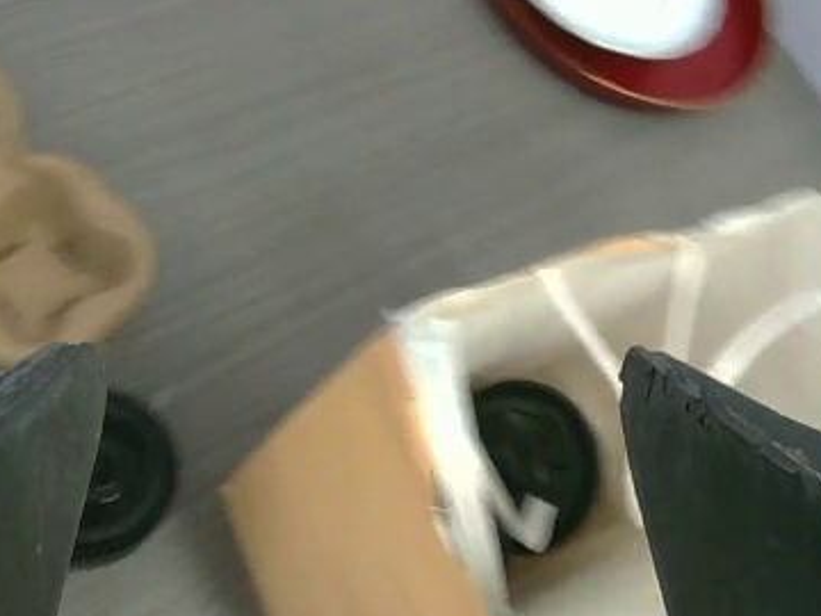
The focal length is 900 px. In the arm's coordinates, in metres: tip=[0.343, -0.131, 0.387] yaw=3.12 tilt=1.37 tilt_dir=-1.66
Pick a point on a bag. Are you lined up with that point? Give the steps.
Bag: at (366, 512)
Spot straight below the gripper: (141, 604)
Error right in the picture ≈ 0.057 m
Error up in the picture ≈ 0.012 m
Picture right, in the arm's axes = (cos(yaw), sin(yaw)) = (cos(3.12), sin(3.12)) = (-1.000, 0.022)
Picture up, in the arm's axes = (-sin(yaw), cos(yaw)) = (-0.022, -1.000)
Move = error right * picture right + error up * picture up = 0.057 * (-1.000, 0.022) + 0.012 * (-0.022, -1.000) = (-0.057, -0.011) m
Goal = tip + move = (0.343, -0.131) + (-0.057, -0.011) = (0.286, -0.142) m
Distance to move = sqrt((-0.057)^2 + (-0.011)^2) = 0.058 m
Lined up (within 0.02 m)? 0.058 >= 0.02, so no
